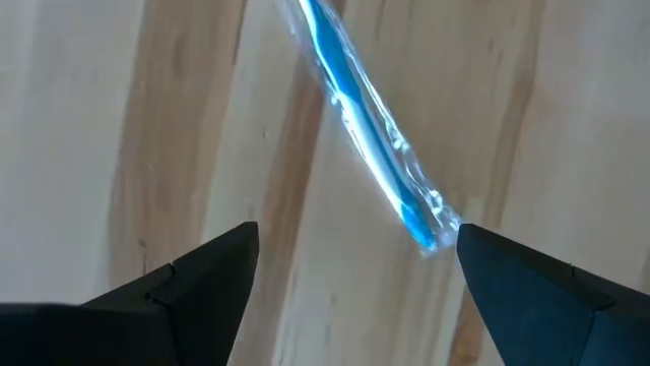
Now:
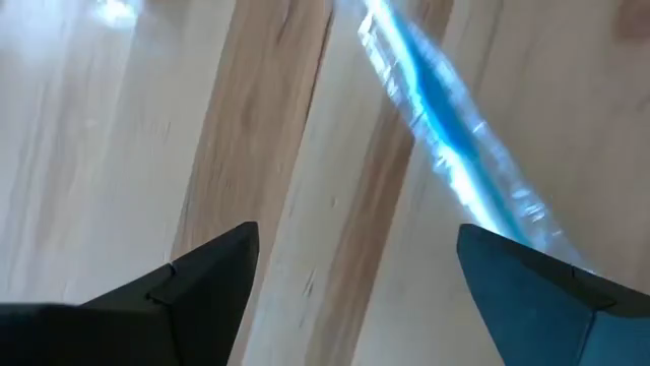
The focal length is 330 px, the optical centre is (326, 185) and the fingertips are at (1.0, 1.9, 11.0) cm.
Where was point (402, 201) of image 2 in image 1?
[321, 133]
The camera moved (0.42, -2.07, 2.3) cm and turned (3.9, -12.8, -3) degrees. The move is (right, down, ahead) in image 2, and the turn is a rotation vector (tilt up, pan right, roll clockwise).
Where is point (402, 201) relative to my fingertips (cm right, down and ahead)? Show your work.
In image 1: (321, 133)
Lens distortion: small
Without the rotation = (321, 133) rotated by (-3.9, 12.8, 3) degrees = (398, 157)
Parallax in y = 157 - 201 = -44 px
Pixels from centre = 157 - 185 = -28 px
Depth = (focal length * move down - pixels from centre * move ahead) / parallax = (330 * (-2.07) - (-28) * 2.3) / (-44) = (-683.1 - (-64.4)) / (-44) = -618.7 / (-44) = 14.1 cm
Right of the camera = (x - centre x) * depth / focal length = (402 - 326) * 14.1 / 330 = 3.2 cm
Down from the camera = (y - centre y) * depth / focal length = (201 - 185) * 14.1 / 330 = 0.7 cm
Offset = (right, down, depth) - fingertips = (3.2, 0.7, 14.1) - (1.0, 1.9, 11.0) = (2.2, -1.2, 3.1) cm
Between the fingers? no
